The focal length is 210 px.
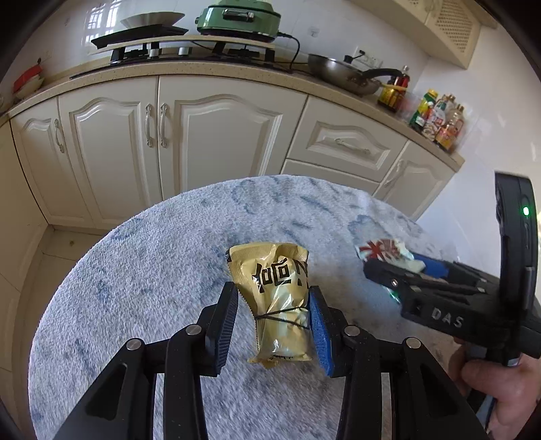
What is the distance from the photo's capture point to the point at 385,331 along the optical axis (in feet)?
0.448

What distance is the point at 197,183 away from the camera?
0.569 metres

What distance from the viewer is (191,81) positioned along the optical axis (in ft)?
1.126

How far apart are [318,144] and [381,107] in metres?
0.437

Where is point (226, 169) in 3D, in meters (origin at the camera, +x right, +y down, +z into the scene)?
(-0.124, -0.183, 0.546)

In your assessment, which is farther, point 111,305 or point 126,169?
point 126,169

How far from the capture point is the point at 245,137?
1.573 ft

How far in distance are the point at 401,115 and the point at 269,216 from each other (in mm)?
1013

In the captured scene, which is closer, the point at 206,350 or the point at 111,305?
the point at 206,350

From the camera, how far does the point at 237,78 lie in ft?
1.175

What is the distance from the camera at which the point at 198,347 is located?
0.229 feet

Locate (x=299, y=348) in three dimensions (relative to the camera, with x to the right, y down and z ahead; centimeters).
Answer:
(1.4, 5.7, 9.7)

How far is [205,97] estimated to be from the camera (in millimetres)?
381

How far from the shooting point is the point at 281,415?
86 mm

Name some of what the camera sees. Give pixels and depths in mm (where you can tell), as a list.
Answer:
- green appliance (240,16)
- round blue-grey table cover (152,270): 122 mm
- crumpled gold snack packet (282,297): 107 mm
- white packet (385,248)
- pan (344,72): 482 mm

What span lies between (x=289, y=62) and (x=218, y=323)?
0.901 meters

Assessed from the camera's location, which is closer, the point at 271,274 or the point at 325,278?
the point at 271,274

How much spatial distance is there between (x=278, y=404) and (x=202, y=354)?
6.2cm
